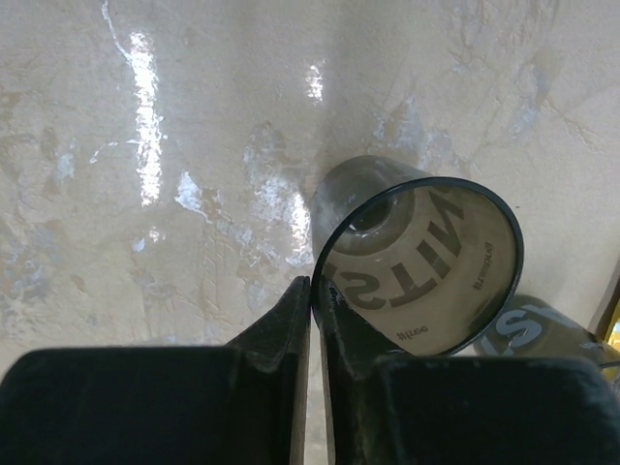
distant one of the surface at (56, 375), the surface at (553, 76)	the surface at (553, 76)
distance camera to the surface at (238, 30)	20 cm
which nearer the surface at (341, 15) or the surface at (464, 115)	the surface at (341, 15)
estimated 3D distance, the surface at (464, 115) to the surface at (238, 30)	14 cm
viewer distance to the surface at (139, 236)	24 cm
